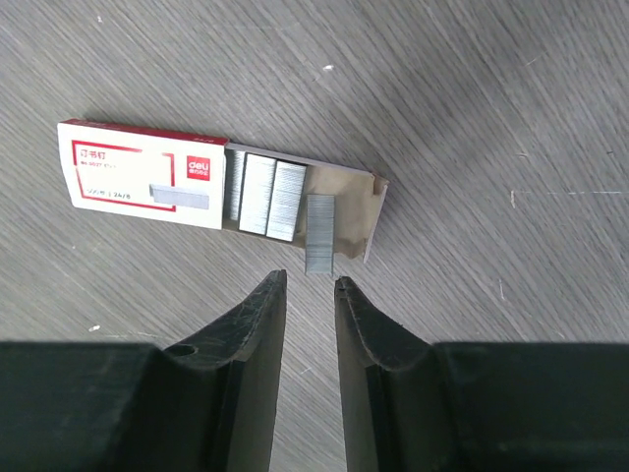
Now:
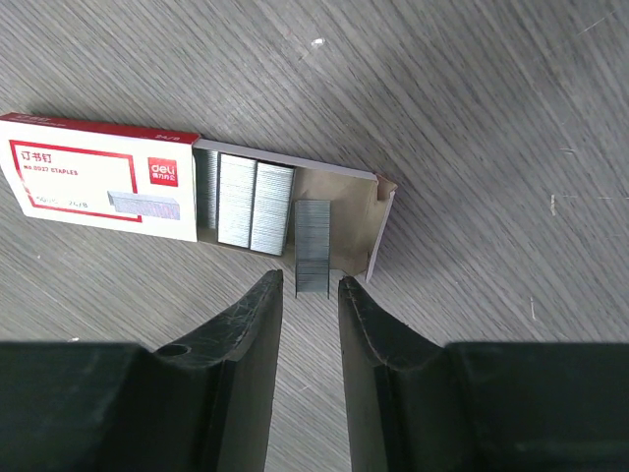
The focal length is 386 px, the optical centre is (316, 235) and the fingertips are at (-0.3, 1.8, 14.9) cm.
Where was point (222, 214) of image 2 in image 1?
[244, 205]
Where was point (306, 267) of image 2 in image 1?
[313, 252]
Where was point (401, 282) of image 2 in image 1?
[392, 267]
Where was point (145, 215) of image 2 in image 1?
[179, 205]
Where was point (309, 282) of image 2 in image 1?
[315, 264]
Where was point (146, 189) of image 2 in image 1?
[183, 182]
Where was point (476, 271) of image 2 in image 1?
[454, 257]
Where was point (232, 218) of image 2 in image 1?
[253, 209]
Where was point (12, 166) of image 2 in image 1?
[71, 162]
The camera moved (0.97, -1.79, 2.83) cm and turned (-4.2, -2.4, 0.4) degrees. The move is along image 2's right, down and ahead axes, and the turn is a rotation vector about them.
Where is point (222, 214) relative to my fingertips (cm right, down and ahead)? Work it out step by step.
Same point in image 1: (244, 205)
Lens distortion: small
With the camera's turn undone = (244, 205) rotated by (4.2, 2.4, -0.4) degrees = (260, 177)
Shift in x = 260 − 222 = 38 px
Pixels from centre = 260 − 316 = -56 px
Depth = (focal length × move right − pixels from centre × move ahead) / shift = (386 × 0.97 − (-56) × 2.83) / 38 = (374.42 − (-158.48)) / 38 = 532.9 / 38 = 14.0 cm
Right of the camera = (x − centre x) × depth / focal length = (222 − 316) × 14.0 / 386 = -3.4 cm
Down from the camera = (y − centre y) × depth / focal length = (214 − 235) × 14.0 / 386 = -0.8 cm
Offset = (right, down, depth) − fingertips = (-3.4, -0.8, 14.0) − (-0.3, 1.8, 14.9) = (-3.1, -2.6, -0.9) cm
Would closing now pinch that exact spot? no
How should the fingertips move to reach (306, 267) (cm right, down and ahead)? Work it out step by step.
Same point in image 1: (313, 252)
Lens distortion: small
With the camera's turn undone = (313, 252) rotated by (4.2, 2.4, -0.4) degrees = (329, 224)
Shift in y = 224 − 267 = -43 px
Pixels from centre = 224 − 235 = -11 px
Depth = (focal length × move down − pixels from centre × move ahead) / shift = (386 × (-1.79) − (-11) × 2.83) / (-43) = (-690.94 − (-31.13)) / (-43) = -659.81 / (-43) = 15.3 cm
Right of the camera = (x − centre x) × depth / focal length = (306 − 316) × 15.3 / 386 = -0.4 cm
Down from the camera = (y − centre y) × depth / focal length = (267 − 235) × 15.3 / 386 = 1.3 cm
Offset = (right, down, depth) − fingertips = (-0.4, 1.3, 15.3) − (-0.3, 1.8, 14.9) = (-0.1, -0.5, 0.4) cm
Would closing now pinch that exact spot? maybe
